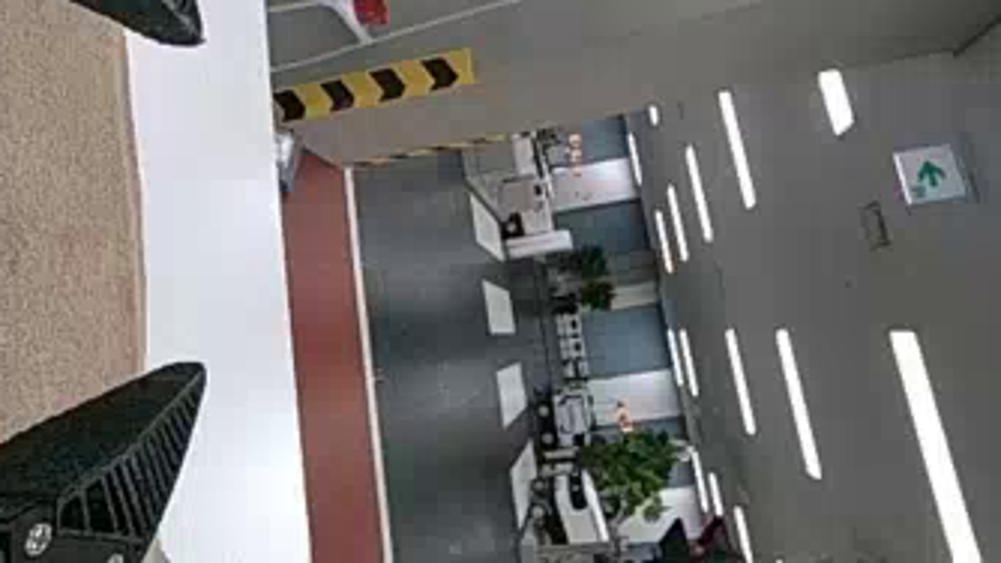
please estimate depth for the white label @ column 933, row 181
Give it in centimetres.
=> 268.5cm
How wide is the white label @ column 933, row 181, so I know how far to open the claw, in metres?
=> 0.232m
